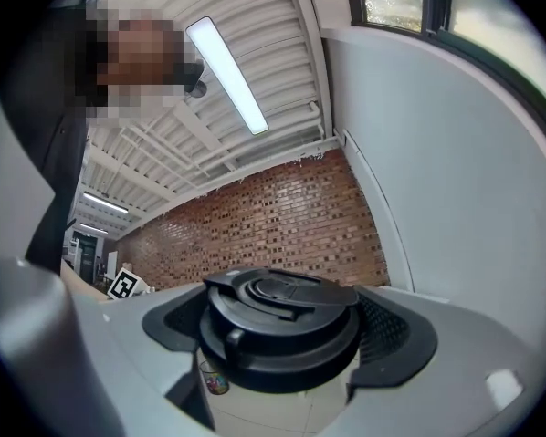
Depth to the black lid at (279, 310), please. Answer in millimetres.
Approx. 68 millimetres.
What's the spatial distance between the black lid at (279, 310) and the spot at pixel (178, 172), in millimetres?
Approx. 2969 millimetres.
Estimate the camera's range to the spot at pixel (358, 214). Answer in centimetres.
Approx. 129.1 centimetres.
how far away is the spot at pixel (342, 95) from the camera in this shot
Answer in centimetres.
Approx. 95.1 centimetres.
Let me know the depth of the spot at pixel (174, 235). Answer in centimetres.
Approx. 228.0 centimetres.
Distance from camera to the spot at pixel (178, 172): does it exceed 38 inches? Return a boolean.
True
